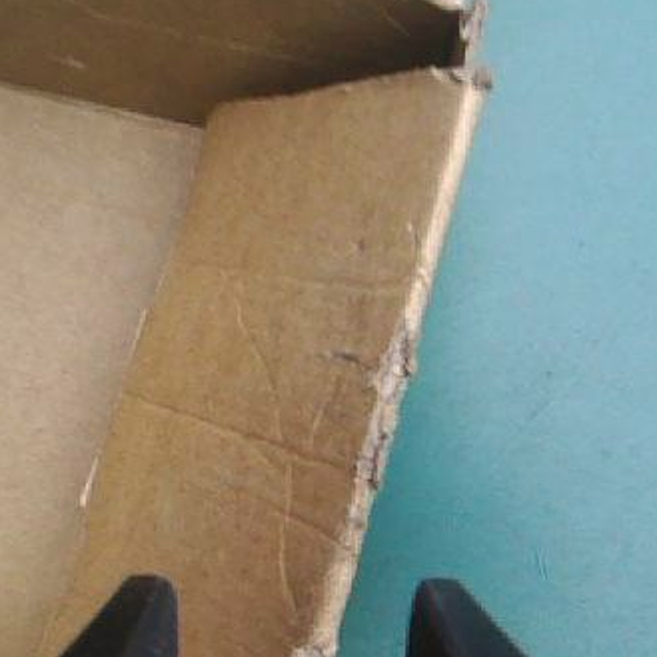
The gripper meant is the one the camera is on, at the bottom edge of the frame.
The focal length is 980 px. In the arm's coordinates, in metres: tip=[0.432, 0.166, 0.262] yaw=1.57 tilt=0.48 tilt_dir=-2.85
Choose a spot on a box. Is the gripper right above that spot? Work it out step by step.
Box: at (48, 314)
Going straight down, the gripper lands at: (366, 554)
Offset right in the image ≈ -0.088 m
Offset up in the image ≈ 0.066 m
Image right, in the arm's axes = (cos(yaw), sin(yaw)) = (cos(1.57), sin(1.57)) = (0.001, 1.000)
Image up, in the arm's axes = (-sin(yaw), cos(yaw)) = (-1.000, 0.001)
Move = offset right × image right + offset up × image up = -0.088 × (0.001, 1.000) + 0.066 × (-1.000, 0.001) = (-0.066, -0.088) m
Goal = tip + move = (0.432, 0.166) + (-0.066, -0.088) = (0.366, 0.078) m
Length of the move = √((-0.066)² + (-0.088)²) = 0.110 m
Lined up (within 0.02 m)? 0.110 ≥ 0.02, so no
